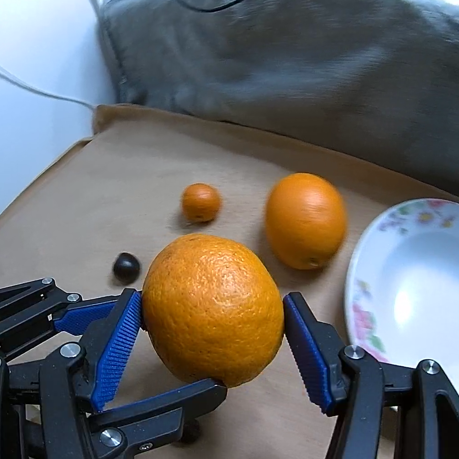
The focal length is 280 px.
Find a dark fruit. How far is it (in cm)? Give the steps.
Location: (127, 268)
Opposite edges: (119, 281), (134, 255)
Size in the image = √((134 − 119)² + (281 − 255)²) = 30 px
Physical size ≈ 2.7 cm
Distance from the camera = focal length × physical size / size in the image = 280 × 2.7 / 30 = 25.2 cm
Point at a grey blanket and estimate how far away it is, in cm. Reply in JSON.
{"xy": [372, 64], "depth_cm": 16.0}
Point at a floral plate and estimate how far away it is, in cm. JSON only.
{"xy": [439, 287], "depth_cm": 16.2}
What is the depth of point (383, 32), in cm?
13.9
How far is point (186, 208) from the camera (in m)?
0.254
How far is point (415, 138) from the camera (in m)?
0.177
